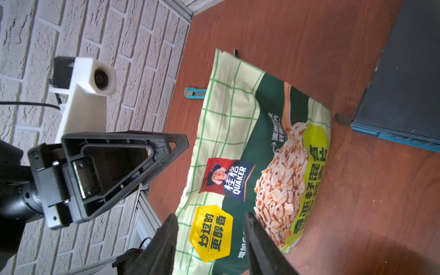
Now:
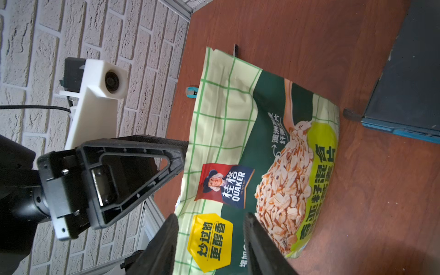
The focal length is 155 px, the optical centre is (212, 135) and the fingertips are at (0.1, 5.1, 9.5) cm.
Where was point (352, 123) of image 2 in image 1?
[343, 127]
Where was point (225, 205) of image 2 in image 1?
[226, 197]
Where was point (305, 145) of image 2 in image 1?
[300, 145]
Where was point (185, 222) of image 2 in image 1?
[188, 214]
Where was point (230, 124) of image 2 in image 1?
[235, 121]
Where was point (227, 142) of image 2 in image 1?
[232, 138]
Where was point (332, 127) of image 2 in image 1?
[325, 130]
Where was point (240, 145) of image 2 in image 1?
[243, 141]
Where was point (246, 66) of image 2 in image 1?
[250, 68]
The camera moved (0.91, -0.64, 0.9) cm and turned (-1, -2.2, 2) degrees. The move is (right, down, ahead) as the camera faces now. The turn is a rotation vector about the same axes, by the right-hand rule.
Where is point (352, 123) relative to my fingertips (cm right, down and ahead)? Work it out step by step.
Match in image 1: (343, 127)
Lens distortion: small
Corrected for the turn = (343, 127) rotated by (1, 2.2, -2) degrees = (353, 119)
Parallax in y = 119 - 123 = -4 px, too small to triangulate
Depth ≈ 21.1 cm
Right of the camera ≈ 19.3 cm
Down from the camera ≈ -1.5 cm
Offset = (right, down, depth) - fingertips = (19.3, -1.5, 21.1) - (0.1, 5.1, 9.5) = (19.2, -6.6, 11.6) cm
Between the fingers? no
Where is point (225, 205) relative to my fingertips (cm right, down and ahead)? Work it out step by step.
Match in image 1: (226, 197)
Lens distortion: small
Corrected for the turn = (226, 197) rotated by (1, 2.2, -2) degrees = (234, 194)
Parallax in y = 194 - 205 = -11 px
Pixels from centre = 194 - 135 = 59 px
Depth = (focal length * move down - pixels from centre * move ahead) / parallax = (155 * (-0.64) - 59 * 0.9) / (-11) = (-99.2 - 53.1) / (-11) = -152.3 / (-11) = 13.8 cm
Right of the camera ≈ 1.2 cm
Down from the camera ≈ 5.9 cm
Offset = (right, down, depth) - fingertips = (1.2, 5.9, 13.8) - (0.1, 5.1, 9.5) = (1.1, 0.8, 4.3) cm
Between the fingers? no
